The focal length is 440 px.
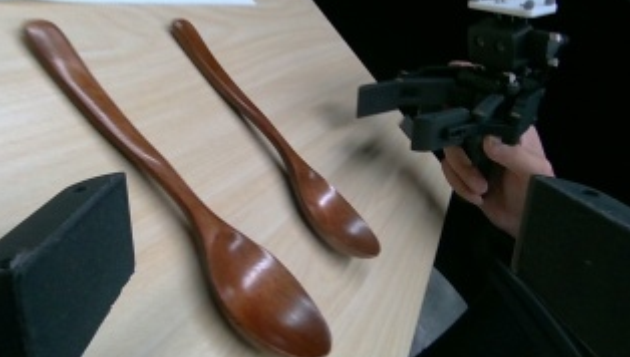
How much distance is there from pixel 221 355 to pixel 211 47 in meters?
0.195

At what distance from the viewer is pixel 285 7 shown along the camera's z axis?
0.428 meters

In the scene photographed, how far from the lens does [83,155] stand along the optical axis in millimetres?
164

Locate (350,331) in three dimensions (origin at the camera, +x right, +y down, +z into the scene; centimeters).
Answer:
(1.8, 7.8, 22.7)

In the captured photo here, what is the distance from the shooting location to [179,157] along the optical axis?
203 mm

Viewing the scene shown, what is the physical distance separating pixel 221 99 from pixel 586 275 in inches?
8.46

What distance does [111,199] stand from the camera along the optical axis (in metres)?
0.075

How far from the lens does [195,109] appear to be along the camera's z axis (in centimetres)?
23.3

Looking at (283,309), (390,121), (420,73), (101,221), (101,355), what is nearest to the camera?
(101,221)

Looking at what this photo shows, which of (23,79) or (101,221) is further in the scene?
(23,79)

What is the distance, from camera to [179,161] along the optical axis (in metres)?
0.202

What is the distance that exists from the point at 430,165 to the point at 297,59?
0.653ft

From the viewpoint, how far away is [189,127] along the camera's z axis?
221mm

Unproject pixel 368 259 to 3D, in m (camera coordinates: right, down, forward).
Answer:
(0.033, 0.051, 0.280)

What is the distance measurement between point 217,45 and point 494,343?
1.217 ft

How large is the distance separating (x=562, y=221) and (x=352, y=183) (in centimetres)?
24.1

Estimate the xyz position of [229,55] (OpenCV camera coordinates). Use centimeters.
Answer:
(-5.9, -8.5, 29.2)

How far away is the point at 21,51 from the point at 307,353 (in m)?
0.168

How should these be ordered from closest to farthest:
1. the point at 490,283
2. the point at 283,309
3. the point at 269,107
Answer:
the point at 283,309 → the point at 269,107 → the point at 490,283

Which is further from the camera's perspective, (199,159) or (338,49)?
(338,49)

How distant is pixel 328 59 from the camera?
1.420 feet

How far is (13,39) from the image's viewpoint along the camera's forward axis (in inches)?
6.60

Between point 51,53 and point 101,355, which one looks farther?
point 51,53
